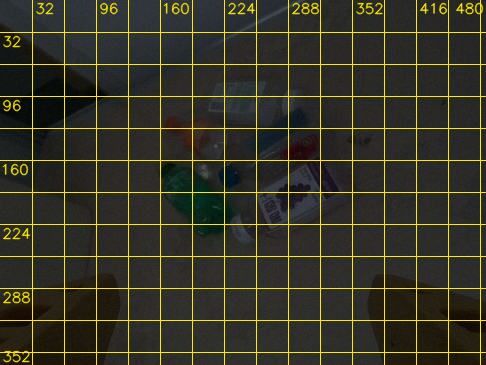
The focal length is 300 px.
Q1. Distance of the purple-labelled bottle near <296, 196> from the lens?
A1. around 35.7 cm

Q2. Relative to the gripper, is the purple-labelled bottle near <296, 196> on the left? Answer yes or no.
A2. no

